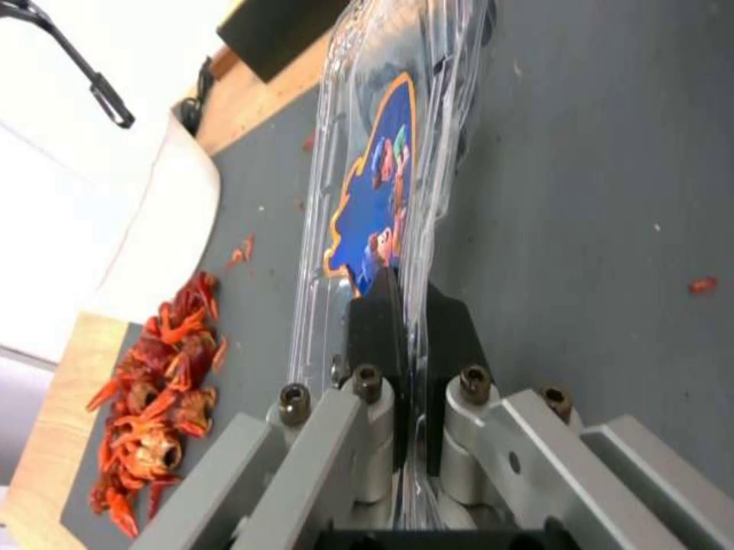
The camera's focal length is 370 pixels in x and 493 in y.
depth at the spot at (192, 105)	641 mm
the spot at (711, 35) range from camera	172 mm
extra camera distance the spot at (228, 337) compared to the spot at (548, 483)	287 mm
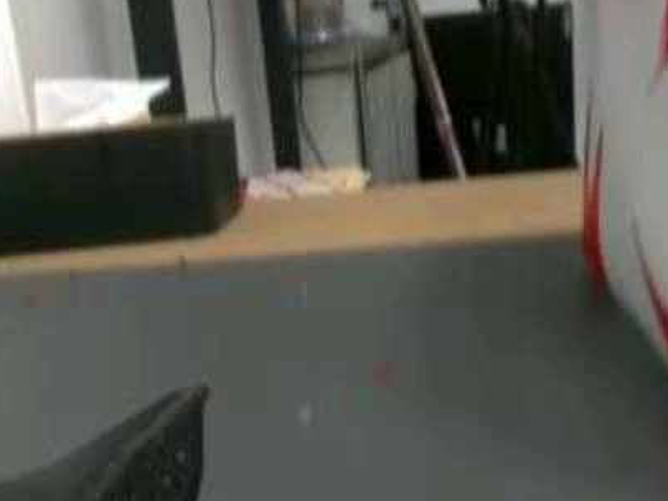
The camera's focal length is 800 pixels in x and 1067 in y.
depth at the spot at (385, 40)	2222 mm
the spot at (296, 280) range from camera	571 mm
extra camera distance the spot at (340, 74) compared to the spot at (446, 249)	1295 mm
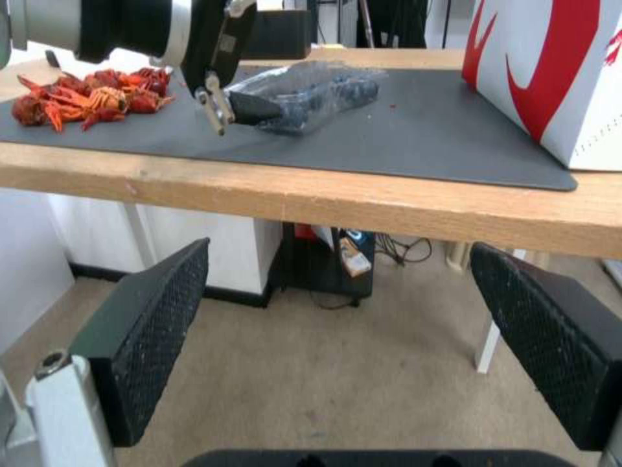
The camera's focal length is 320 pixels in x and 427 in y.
depth at the spot at (422, 335)	1166 mm
the spot at (360, 93) range from camera	429 mm
extra camera distance the spot at (111, 211) compared to the spot at (223, 367)	190 mm
